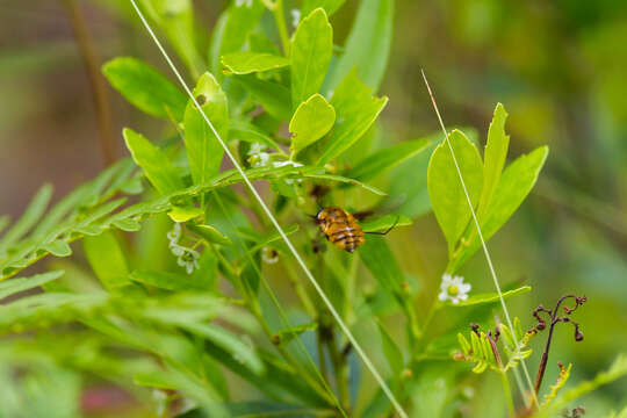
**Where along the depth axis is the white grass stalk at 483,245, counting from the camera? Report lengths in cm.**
Roughly 21.6cm.

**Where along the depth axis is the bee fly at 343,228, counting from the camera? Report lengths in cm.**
Roughly 23.1cm.

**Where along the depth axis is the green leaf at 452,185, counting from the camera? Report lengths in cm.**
Roughly 21.9cm.

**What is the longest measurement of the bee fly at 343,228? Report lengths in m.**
Roughly 0.018m.

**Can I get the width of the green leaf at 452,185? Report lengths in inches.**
Roughly 0.5in.

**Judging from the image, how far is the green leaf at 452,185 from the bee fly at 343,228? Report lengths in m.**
Roughly 0.029m.

